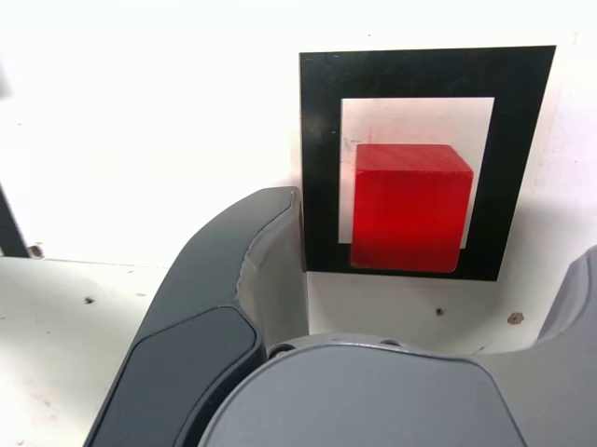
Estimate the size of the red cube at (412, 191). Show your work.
Real span ≈ 5.4 cm
Endpoints: (408, 270), (416, 144)
Apparent span = sqrt((416 - 408)^2 + (270 - 144)^2) = 126 px
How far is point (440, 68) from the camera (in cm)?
14.5
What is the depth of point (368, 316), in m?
0.203
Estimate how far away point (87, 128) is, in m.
0.179
